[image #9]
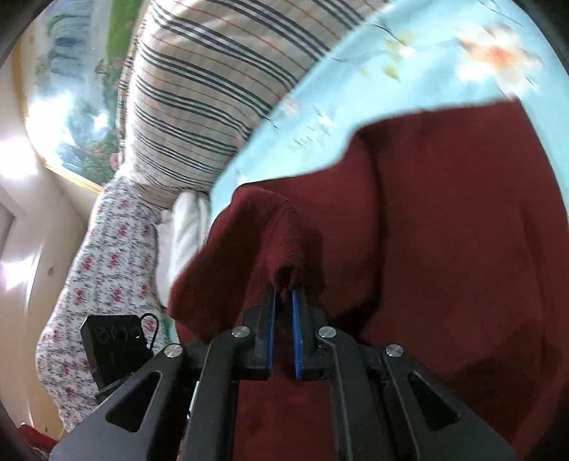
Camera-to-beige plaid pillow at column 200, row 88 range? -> The beige plaid pillow at column 200, row 88 sits about 320 mm away.
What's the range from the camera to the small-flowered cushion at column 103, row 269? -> Depth: 527 mm.
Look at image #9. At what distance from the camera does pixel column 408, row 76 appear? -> Approximately 152 mm.
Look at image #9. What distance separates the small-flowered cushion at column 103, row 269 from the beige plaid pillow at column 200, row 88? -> It's about 606 mm.
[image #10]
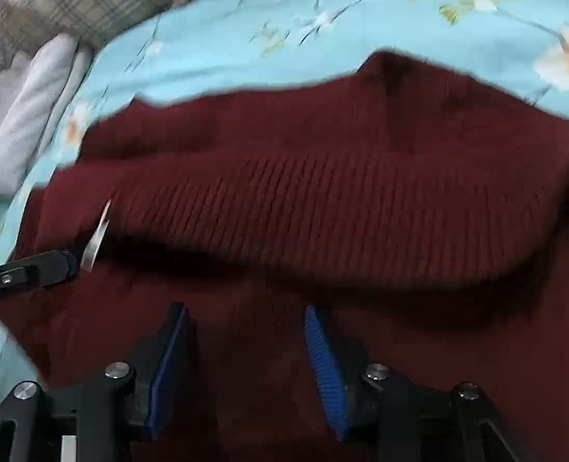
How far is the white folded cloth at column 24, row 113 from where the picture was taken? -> Maybe 379 mm.
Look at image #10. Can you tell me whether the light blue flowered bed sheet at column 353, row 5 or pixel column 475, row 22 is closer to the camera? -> Pixel column 475, row 22 is nearer the lens.
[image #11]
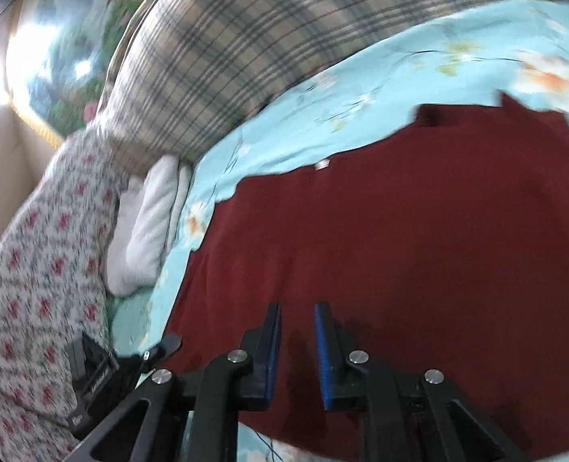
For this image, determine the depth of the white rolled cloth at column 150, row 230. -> Depth: 494 mm.
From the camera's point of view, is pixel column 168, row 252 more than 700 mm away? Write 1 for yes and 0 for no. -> 0
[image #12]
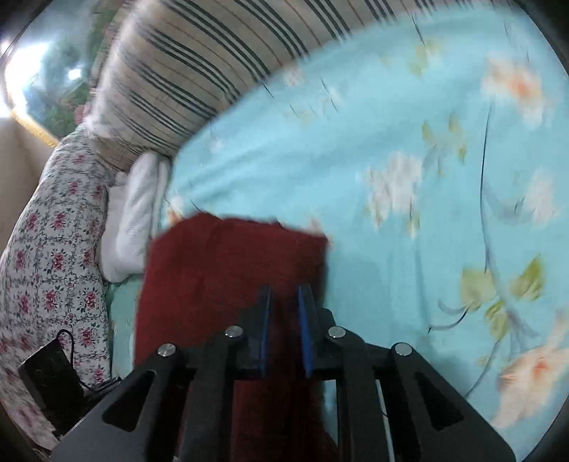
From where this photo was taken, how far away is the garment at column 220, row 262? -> 192 mm or so.
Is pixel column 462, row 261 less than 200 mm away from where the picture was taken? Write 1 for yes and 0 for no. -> 1
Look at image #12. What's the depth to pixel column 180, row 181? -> Maybe 421 mm.
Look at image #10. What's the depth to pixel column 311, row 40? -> Roughly 236 mm from the viewpoint.
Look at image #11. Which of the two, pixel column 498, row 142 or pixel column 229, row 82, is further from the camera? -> It's pixel column 229, row 82.
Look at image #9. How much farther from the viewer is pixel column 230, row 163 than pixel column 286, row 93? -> Around 166 mm deeper.
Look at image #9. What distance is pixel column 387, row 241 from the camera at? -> Pixel column 387, row 241 sits about 145 mm away.
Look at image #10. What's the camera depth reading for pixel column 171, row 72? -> Pixel column 171, row 72 sits about 305 mm away.
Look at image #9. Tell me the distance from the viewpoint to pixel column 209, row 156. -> Its depth is about 481 mm.
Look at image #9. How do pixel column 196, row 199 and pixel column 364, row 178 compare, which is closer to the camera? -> It's pixel column 364, row 178.
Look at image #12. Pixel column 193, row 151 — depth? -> 421 mm.
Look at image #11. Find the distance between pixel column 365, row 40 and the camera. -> Pixel column 365, row 40 sits about 270 mm away.
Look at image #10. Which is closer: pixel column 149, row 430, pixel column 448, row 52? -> Pixel column 149, row 430 is closer.
